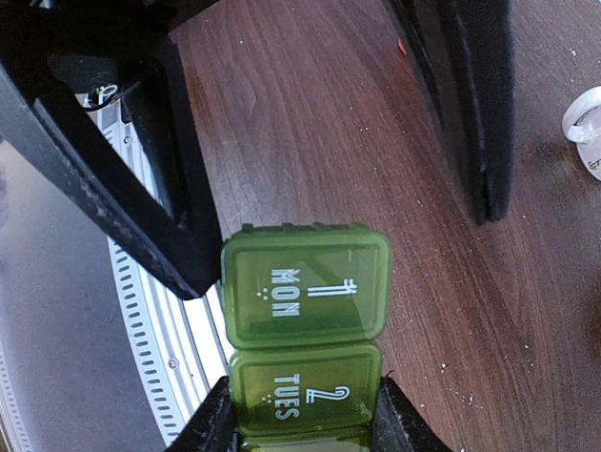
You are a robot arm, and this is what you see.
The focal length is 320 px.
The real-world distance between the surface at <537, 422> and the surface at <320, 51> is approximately 18.9 inches.
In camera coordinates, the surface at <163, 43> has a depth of 3.1 inches.
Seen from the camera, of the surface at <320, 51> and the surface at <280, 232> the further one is the surface at <320, 51>.
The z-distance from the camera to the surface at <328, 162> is 12.4 inches.
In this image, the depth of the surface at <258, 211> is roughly 12.5 inches.
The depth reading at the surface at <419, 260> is 11.2 inches.
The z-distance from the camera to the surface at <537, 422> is 9.1 inches.
